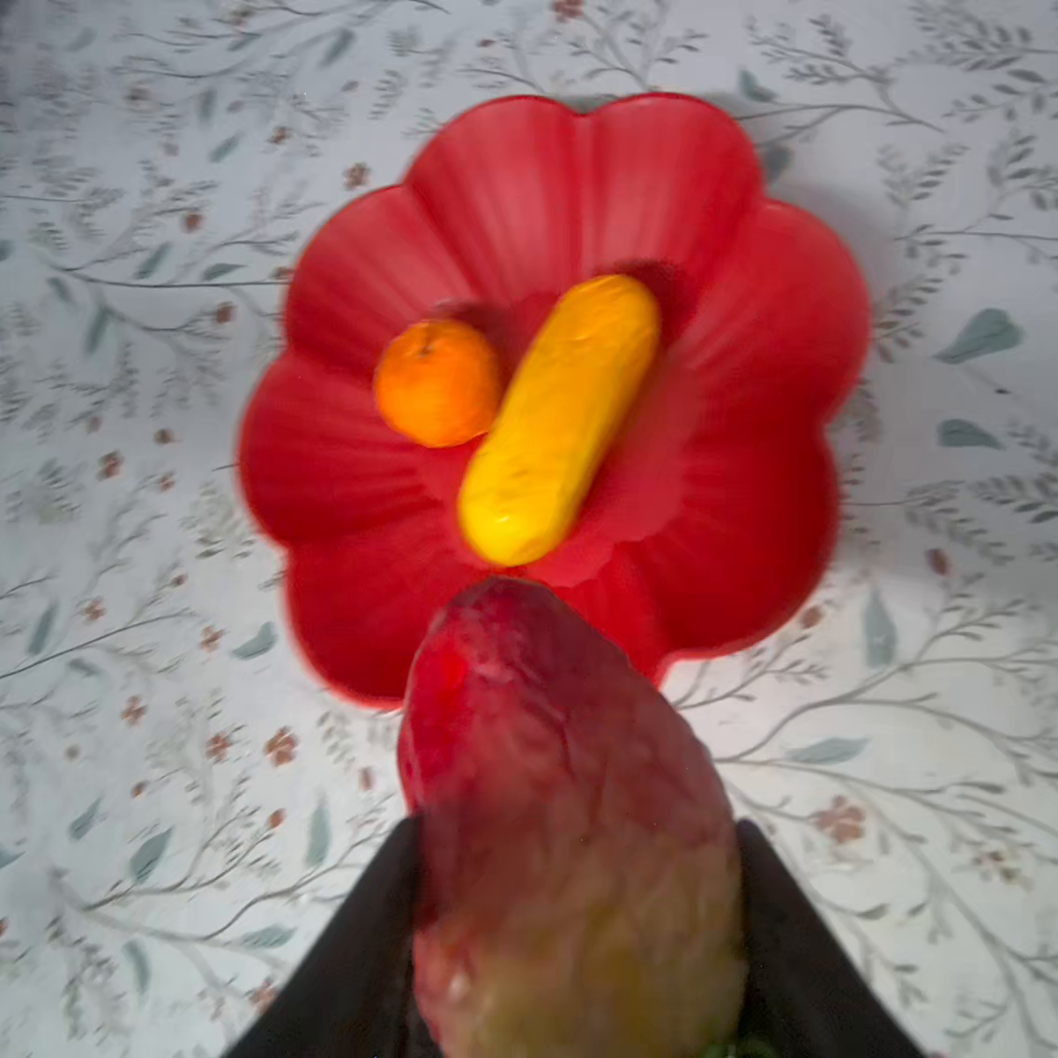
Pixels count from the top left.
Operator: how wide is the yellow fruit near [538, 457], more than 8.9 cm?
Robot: No
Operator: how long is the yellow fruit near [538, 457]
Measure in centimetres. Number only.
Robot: 11.7
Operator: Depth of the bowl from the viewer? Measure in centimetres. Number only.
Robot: 26.5
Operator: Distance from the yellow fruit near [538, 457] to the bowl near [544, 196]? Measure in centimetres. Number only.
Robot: 12.0
